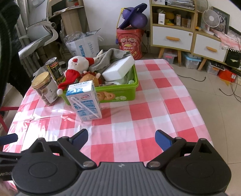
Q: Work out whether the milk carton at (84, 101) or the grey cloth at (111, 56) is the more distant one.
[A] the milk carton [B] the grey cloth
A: B
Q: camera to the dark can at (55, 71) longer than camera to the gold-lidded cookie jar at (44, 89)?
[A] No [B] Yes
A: B
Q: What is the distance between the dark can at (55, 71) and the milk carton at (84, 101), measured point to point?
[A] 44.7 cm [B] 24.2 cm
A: B
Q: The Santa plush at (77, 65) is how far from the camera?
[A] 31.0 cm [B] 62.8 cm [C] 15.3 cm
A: A
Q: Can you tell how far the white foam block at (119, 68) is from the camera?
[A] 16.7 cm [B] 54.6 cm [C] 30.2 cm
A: C
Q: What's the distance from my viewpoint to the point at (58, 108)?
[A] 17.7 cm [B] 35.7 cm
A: B
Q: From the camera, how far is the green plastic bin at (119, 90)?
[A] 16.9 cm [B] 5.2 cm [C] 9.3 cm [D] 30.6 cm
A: D
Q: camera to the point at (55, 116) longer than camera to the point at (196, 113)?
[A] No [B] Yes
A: B
